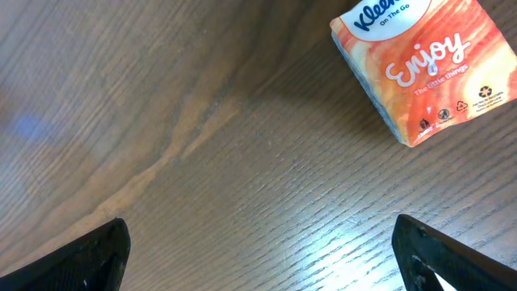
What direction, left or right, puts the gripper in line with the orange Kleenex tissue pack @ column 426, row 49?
The side of the gripper that the orange Kleenex tissue pack @ column 426, row 49 is on is the right.

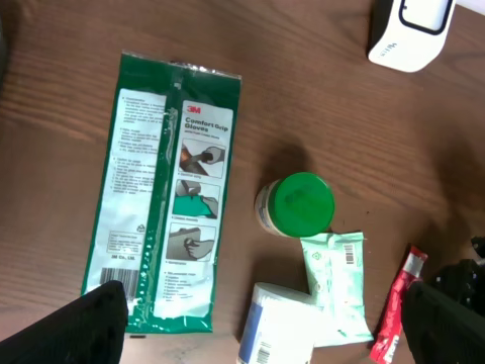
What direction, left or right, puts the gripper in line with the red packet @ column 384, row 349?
The side of the gripper that the red packet @ column 384, row 349 is on is the right.

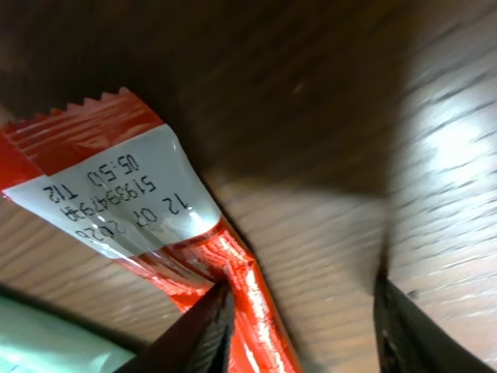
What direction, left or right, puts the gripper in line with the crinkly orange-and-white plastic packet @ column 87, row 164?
The side of the gripper that the crinkly orange-and-white plastic packet @ column 87, row 164 is on is the left.

